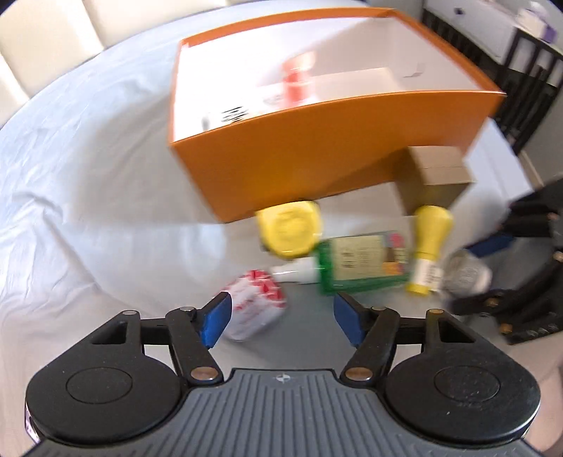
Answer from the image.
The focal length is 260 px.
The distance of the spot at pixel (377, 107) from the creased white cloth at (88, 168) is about 0.415 m.
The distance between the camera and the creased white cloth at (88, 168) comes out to 0.329 m.
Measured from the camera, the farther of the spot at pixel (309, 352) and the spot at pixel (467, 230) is the spot at pixel (467, 230).
